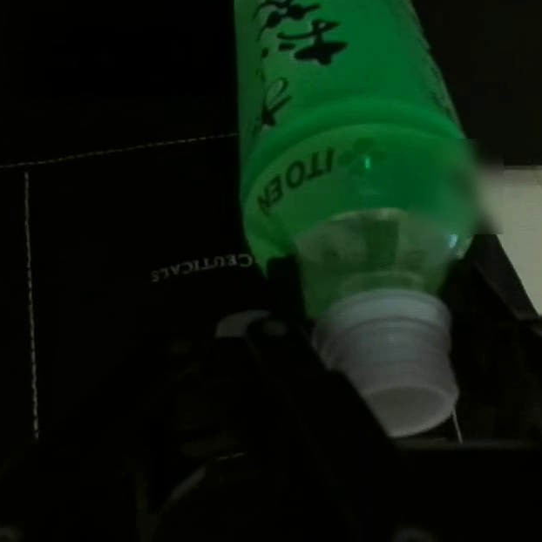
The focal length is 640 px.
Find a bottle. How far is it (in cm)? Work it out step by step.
Position in the image: (357, 164)
Edge pixels: (241, 178), (474, 170)
Apparent size = √((474 − 241)² + (178 − 170)²) = 233 px
True size ≈ 6.3 cm
Distance from the camera = focal length × true size / apparent size = 640 × 6.3 / 233 = 17.3 cm
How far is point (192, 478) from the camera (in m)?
0.12
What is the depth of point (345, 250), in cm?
15.8
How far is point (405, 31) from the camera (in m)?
0.20
